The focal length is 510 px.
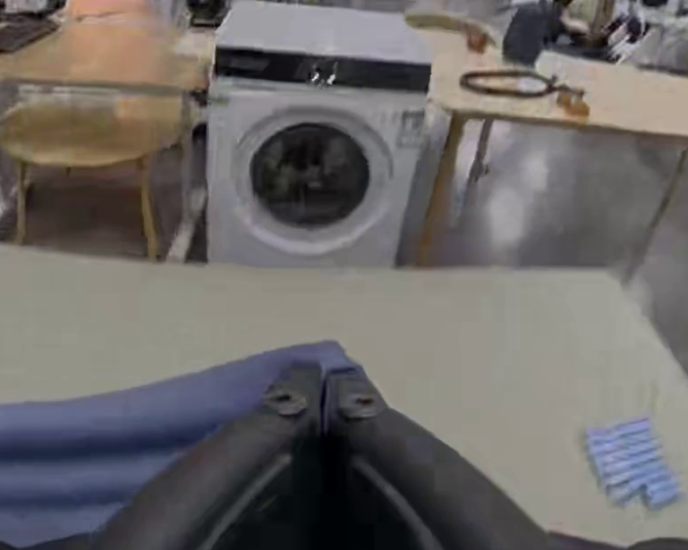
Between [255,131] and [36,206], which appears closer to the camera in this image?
[255,131]

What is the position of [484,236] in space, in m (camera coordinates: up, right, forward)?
(0.162, 0.648, 2.302)

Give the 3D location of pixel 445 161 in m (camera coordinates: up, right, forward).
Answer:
(0.334, 0.310, 1.488)

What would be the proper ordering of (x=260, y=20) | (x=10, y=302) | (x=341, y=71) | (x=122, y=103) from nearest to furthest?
(x=10, y=302) < (x=341, y=71) < (x=260, y=20) < (x=122, y=103)

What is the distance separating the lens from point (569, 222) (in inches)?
97.83

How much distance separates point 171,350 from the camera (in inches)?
30.81

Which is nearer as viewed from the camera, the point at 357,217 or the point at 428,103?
the point at 428,103

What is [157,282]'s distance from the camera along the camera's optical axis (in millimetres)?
896

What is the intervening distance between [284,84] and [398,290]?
0.624 metres

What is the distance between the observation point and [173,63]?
1.317 metres

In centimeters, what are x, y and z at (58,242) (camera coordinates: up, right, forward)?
(7.5, -103.9, 167.8)

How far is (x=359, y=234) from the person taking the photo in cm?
152.4

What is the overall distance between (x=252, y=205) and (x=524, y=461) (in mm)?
1040

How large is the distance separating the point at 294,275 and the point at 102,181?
148.0 cm

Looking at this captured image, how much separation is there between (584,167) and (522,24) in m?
1.643

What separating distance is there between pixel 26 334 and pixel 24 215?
1.272 m

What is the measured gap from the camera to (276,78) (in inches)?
47.46

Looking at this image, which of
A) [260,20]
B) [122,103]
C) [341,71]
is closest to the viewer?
[341,71]

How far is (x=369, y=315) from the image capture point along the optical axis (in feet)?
2.968

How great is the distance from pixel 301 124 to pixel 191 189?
653mm

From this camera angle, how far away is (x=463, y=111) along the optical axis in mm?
1310

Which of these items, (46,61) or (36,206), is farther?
(36,206)

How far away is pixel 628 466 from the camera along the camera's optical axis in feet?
2.263
